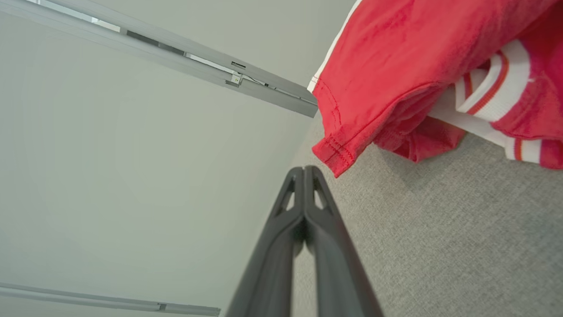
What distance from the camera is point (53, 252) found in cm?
83.3

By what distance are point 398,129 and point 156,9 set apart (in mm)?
590

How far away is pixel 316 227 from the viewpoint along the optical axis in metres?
0.074

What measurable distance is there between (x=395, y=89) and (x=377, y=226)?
105 millimetres

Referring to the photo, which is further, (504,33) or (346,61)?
(346,61)

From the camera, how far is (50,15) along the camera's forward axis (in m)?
0.528

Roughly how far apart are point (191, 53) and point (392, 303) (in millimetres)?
614

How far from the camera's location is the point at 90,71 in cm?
59.8

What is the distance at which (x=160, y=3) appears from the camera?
55.2 cm

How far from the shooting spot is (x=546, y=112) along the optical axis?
0.100m

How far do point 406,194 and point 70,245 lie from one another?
996mm

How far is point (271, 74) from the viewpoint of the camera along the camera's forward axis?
665 millimetres

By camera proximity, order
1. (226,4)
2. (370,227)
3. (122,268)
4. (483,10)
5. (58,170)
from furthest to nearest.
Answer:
(122,268)
(58,170)
(226,4)
(370,227)
(483,10)

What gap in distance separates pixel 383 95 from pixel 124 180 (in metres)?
0.782

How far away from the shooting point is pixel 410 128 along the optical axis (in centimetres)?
15.8

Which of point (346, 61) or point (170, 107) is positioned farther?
point (170, 107)

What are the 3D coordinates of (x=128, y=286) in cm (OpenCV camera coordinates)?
(-53.0, 44.4, 97.0)

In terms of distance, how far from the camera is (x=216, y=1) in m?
0.563

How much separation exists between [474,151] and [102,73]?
2.312 feet

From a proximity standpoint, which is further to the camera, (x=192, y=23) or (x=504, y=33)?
(x=192, y=23)

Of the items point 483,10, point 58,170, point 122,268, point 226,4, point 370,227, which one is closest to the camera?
point 483,10

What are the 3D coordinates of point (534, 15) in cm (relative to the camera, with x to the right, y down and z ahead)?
(10.2, -5.8, 10.0)

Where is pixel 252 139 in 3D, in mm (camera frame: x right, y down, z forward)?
(-79, -52, 754)
